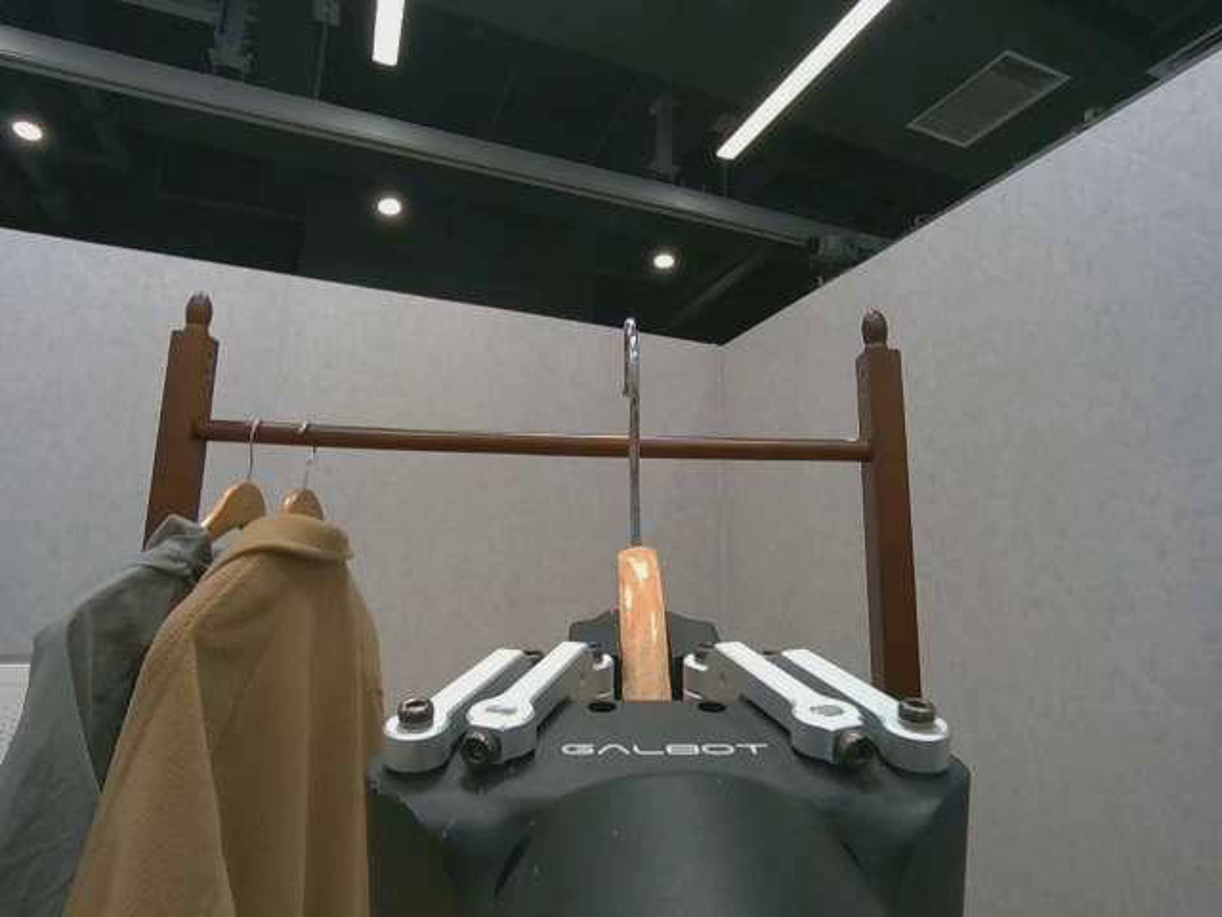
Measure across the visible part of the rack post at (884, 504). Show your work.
Actual size ≈ 4.5 cm
Edge pixels: (864, 506), (910, 503)
Size in pixels = √((910 − 864)² + (506 − 503)²) = 46 px
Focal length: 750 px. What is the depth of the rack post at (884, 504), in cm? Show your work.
Depth = focal length × actual size / size in pixels = 750 × 4.5 / 46 = 73.4 cm
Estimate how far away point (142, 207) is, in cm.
531.3
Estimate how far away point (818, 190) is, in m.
5.21
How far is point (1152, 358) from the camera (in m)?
1.34
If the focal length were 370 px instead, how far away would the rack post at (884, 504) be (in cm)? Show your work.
Depth = focal length × actual size / size in pixels = 370 × 4.5 / 46 = 36.2 cm
